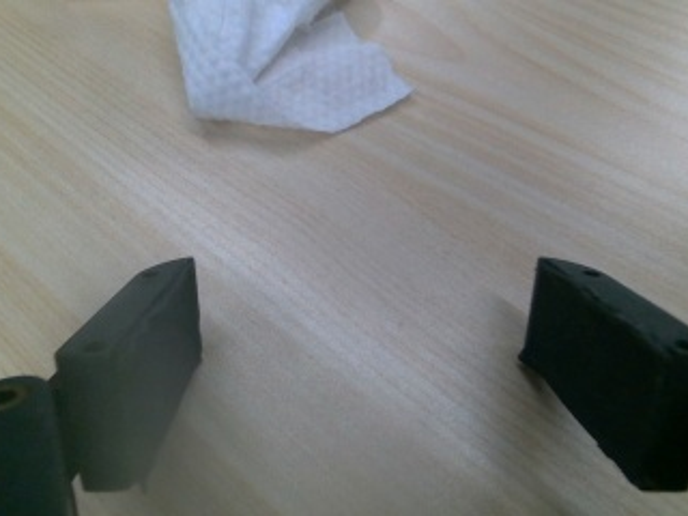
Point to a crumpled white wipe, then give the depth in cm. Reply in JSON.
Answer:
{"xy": [284, 59], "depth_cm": 14.7}

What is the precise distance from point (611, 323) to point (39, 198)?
13.3 cm

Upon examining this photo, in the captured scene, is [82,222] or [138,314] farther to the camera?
[82,222]

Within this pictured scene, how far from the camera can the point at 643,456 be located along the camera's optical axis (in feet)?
0.209

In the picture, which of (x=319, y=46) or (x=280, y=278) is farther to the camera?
(x=319, y=46)

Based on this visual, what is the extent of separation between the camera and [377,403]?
9.9 centimetres

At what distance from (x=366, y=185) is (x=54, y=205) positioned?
3.25 inches

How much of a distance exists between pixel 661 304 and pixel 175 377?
0.108m

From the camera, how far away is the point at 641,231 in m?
0.120

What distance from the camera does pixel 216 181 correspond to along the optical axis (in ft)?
0.409

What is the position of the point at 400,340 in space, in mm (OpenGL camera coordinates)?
(13, -19, -106)

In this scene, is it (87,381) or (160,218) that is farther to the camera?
(160,218)

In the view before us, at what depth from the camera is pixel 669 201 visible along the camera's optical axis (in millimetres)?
125

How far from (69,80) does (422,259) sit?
4.76 inches

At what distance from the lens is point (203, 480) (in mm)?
91

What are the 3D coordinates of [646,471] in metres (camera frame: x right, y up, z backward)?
(0.041, -0.029, -0.064)

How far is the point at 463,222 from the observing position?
12.1 cm

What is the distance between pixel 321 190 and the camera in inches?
4.88
